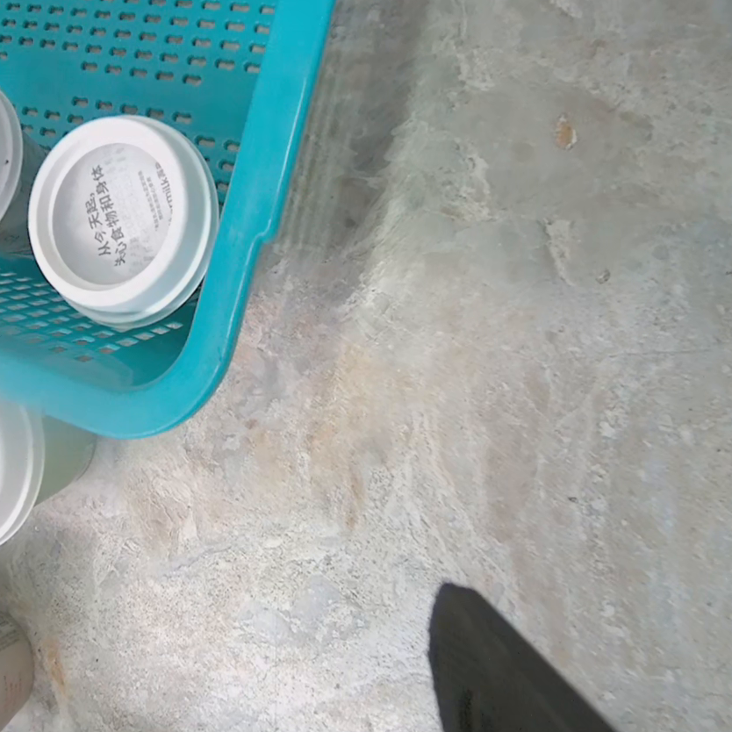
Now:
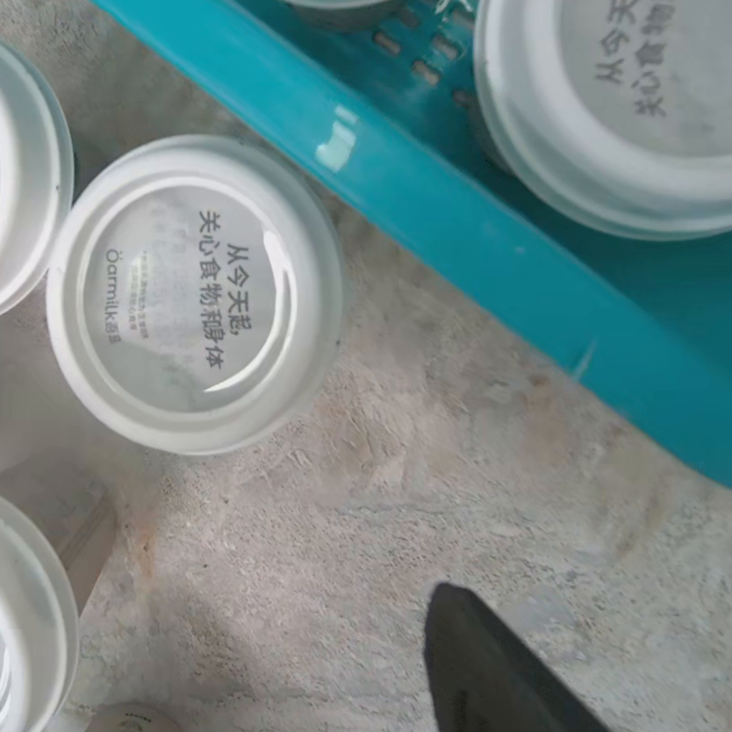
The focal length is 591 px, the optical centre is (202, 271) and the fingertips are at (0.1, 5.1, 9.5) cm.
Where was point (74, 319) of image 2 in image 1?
out of view
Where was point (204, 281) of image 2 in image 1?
out of view
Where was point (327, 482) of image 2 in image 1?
[153, 556]
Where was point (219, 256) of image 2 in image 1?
out of view
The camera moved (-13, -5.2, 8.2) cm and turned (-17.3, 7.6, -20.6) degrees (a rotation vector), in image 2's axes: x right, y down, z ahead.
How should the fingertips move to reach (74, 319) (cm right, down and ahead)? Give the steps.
In image 1: out of view, so can't triangulate
Depth: about 14.2 cm
Right of the camera = (x - centre x) * depth / focal length = (74 - 202) * 14.2 / 591 = -3.1 cm
Down from the camera = (y - centre y) * depth / focal length = (319 - 271) * 14.2 / 591 = 1.2 cm
From the fingertips = (right, down, depth) - fingertips = (-3.1, 1.2, 14.2) - (0.1, 5.1, 9.5) = (-3.2, -3.9, 4.7) cm
Is that point where the fingertips would close? no
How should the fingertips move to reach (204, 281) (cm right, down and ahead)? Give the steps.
In image 1: out of view, so can't triangulate
Depth: about 14.3 cm
Right of the camera = (x - centre x) * depth / focal length = (204 - 202) * 14.3 / 591 = 0.0 cm
Down from the camera = (y - centre y) * depth / focal length = (281 - 271) * 14.3 / 591 = 0.2 cm
From the fingertips = (right, down, depth) - fingertips = (0.0, 0.2, 14.3) - (0.1, 5.1, 9.5) = (-0.1, -4.9, 4.8) cm
Is that point where the fingertips would close? no
